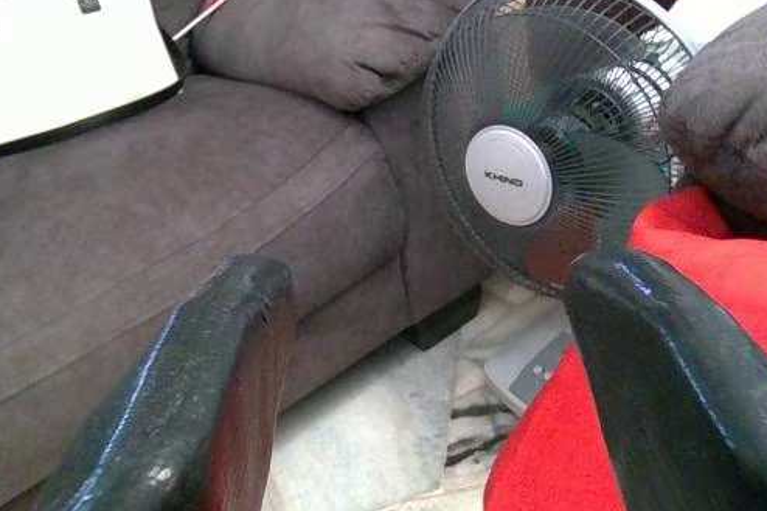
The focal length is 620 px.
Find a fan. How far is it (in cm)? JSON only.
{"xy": [548, 78], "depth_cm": 59.4}
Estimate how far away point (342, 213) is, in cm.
72.6
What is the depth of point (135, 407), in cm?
6.1
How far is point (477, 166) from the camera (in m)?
0.614
